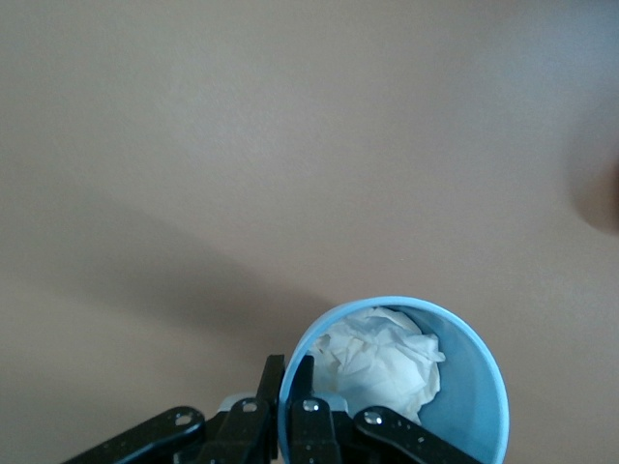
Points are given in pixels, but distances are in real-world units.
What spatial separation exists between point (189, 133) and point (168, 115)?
0.064ft

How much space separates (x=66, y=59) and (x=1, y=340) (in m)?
0.21

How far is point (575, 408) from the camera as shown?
357 mm

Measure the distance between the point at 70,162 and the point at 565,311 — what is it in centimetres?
43.7

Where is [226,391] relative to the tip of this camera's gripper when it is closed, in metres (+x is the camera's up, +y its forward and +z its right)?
(-0.063, 0.138, -0.059)

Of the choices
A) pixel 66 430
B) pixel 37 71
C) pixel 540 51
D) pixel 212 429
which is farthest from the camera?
pixel 540 51

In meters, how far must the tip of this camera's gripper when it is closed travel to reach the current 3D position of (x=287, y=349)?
0.15

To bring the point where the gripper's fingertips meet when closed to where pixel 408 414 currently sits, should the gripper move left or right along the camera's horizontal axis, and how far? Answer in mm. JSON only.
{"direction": "right", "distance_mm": 53}

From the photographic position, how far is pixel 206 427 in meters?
0.11

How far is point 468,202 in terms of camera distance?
12.67 inches

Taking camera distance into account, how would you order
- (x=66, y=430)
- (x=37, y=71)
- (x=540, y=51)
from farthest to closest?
(x=540, y=51)
(x=66, y=430)
(x=37, y=71)

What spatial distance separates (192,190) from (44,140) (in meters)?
0.11

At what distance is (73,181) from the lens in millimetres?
272

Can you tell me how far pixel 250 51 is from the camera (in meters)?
0.28

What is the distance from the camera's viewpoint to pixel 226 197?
0.29m

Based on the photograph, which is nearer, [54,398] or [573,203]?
[54,398]

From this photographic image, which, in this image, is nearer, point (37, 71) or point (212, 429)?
point (212, 429)

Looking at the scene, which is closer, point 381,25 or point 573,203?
point 381,25

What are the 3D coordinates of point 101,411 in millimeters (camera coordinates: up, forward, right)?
(-136, 288, -164)

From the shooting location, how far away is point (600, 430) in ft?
1.19

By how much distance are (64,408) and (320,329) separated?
0.26 m

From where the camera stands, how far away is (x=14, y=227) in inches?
10.55

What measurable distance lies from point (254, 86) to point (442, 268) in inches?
8.45

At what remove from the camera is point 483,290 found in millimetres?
331

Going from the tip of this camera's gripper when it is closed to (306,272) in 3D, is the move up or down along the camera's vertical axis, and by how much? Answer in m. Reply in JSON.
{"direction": "up", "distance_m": 0.033}

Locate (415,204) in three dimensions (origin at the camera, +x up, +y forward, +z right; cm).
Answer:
(2.7, 31.4, 8.6)

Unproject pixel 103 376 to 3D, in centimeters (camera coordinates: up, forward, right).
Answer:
(-10.8, 28.6, -16.1)
